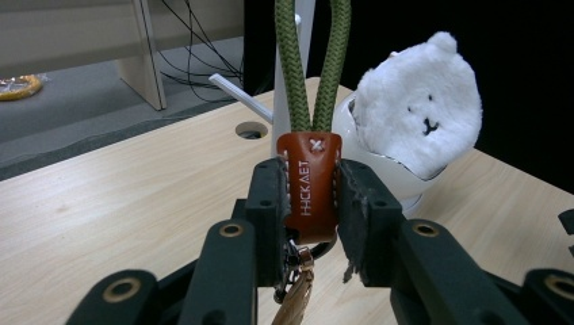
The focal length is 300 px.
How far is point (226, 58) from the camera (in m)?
2.10
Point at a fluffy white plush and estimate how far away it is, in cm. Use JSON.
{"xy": [417, 111], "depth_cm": 28.8}
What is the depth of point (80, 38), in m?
1.24
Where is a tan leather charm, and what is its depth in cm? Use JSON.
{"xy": [309, 149], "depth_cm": 9.3}
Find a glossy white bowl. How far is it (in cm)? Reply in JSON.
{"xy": [408, 186], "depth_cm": 28.3}
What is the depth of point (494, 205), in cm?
36.5
